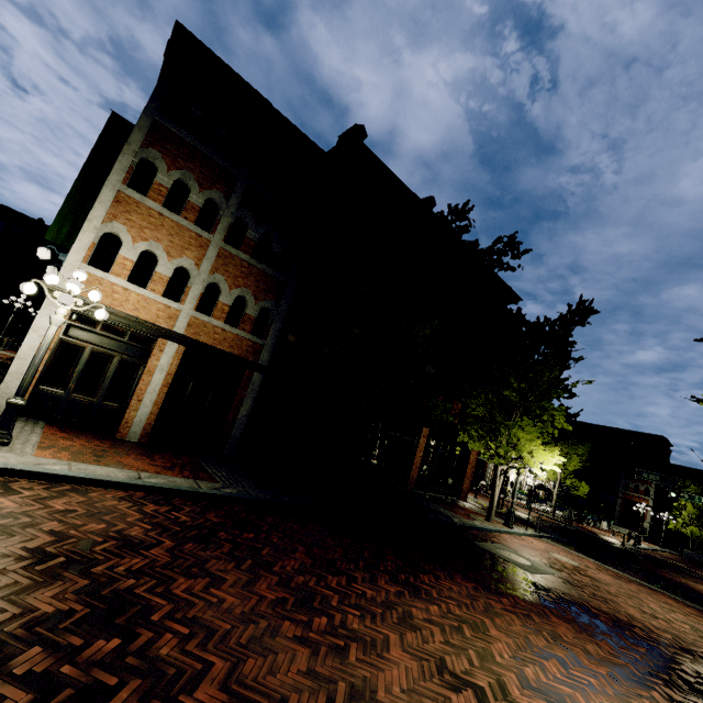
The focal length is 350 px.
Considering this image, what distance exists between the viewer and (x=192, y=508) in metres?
7.05

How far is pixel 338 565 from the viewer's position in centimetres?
657

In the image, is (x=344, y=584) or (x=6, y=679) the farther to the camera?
(x=344, y=584)

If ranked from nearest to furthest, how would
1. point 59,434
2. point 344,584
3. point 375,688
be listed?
point 375,688, point 344,584, point 59,434

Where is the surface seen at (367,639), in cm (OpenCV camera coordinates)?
(21, 373, 455)

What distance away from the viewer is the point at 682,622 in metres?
10.5

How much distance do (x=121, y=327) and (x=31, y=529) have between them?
685cm

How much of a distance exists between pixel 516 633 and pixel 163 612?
5.84m

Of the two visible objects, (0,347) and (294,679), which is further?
(0,347)

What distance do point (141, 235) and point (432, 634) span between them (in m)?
11.7

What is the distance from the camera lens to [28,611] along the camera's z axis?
3.29 m

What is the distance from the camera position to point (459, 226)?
12867 millimetres

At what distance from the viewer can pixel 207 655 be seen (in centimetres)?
345

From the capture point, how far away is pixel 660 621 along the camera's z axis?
980 cm

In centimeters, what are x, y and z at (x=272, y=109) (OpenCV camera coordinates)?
(-274, -845, 1226)

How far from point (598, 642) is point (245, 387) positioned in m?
11.1

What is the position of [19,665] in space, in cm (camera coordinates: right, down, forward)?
(-260, 246, 275)

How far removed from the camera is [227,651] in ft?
11.7

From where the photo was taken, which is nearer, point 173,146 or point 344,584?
point 344,584

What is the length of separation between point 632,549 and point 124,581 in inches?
1383

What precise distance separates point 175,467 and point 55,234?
8829 mm

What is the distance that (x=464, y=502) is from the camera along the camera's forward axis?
21.2 m

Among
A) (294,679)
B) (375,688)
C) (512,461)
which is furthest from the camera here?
(512,461)
